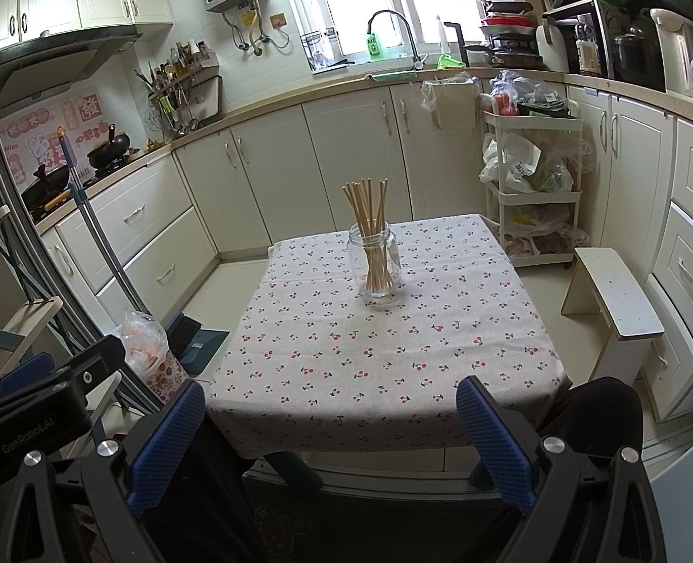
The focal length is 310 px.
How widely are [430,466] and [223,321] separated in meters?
1.048

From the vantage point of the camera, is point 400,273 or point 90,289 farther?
point 90,289

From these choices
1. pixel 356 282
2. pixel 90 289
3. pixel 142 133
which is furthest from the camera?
pixel 142 133

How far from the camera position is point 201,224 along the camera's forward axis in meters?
1.595

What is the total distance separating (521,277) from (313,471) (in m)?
1.028

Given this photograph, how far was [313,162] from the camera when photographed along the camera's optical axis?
4.299ft

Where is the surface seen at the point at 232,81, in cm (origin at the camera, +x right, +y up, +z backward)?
(-69.3, 126.9, -156.6)

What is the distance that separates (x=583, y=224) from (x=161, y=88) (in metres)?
2.413

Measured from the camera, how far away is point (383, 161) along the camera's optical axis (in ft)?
4.100

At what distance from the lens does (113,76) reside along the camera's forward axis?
4.221 ft

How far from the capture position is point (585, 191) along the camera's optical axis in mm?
906

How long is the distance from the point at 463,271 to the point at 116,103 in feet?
7.353

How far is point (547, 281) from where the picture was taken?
105.6 cm

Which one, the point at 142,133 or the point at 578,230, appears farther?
the point at 142,133

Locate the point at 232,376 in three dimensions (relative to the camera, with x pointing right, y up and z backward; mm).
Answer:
(-176, -147, -443)

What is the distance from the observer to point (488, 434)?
0.085 m

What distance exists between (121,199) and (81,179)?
0.601 meters

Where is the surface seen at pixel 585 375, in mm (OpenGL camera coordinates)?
(732, -271, -705)

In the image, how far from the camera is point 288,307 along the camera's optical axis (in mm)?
570

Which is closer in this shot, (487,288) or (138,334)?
(487,288)

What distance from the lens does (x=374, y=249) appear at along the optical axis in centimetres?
48.8

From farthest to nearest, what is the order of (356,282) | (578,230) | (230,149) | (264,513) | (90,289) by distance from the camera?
(230,149)
(578,230)
(90,289)
(264,513)
(356,282)

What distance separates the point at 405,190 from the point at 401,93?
431 mm
